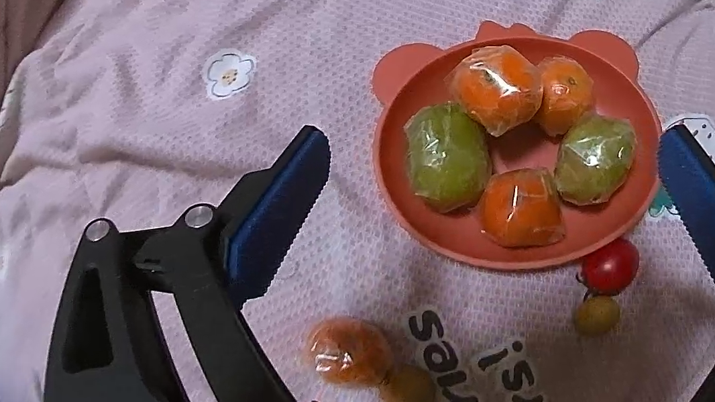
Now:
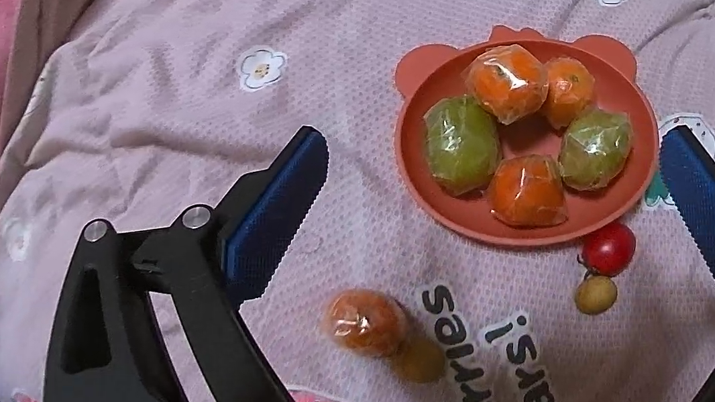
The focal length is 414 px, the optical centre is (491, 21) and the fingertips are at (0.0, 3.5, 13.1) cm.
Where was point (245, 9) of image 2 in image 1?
[212, 8]
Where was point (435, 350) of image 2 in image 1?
[425, 378]
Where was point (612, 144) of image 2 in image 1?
[614, 156]
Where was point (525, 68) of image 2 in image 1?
[516, 73]
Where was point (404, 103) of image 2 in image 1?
[383, 110]
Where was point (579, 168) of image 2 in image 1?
[578, 183]
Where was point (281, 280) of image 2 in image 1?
[260, 305]
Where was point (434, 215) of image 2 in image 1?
[419, 236]
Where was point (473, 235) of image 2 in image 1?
[463, 259]
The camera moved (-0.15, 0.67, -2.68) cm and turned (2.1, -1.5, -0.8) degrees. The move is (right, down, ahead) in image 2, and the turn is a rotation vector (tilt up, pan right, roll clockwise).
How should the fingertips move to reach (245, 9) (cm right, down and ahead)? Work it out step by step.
Same point in image 1: (212, 8)
Lens distortion: too large to triangulate
Depth ≈ 26.1 cm
Right of the camera ≈ -17.8 cm
Down from the camera ≈ -0.9 cm
From the fingertips = (right, down, depth) - fingertips = (-17.8, -0.9, 26.1) - (0.0, 3.5, 13.1) = (-17.8, -4.4, 13.0) cm
Between the fingers? no
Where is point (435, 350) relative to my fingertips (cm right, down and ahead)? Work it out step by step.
Same point in image 1: (425, 378)
Lens distortion: too large to triangulate
Depth ≈ 15.8 cm
Right of the camera ≈ -2.9 cm
Down from the camera ≈ 16.6 cm
From the fingertips = (right, down, depth) - fingertips = (-2.9, 16.6, 15.8) - (0.0, 3.5, 13.1) = (-2.9, 13.1, 2.7) cm
Between the fingers? no
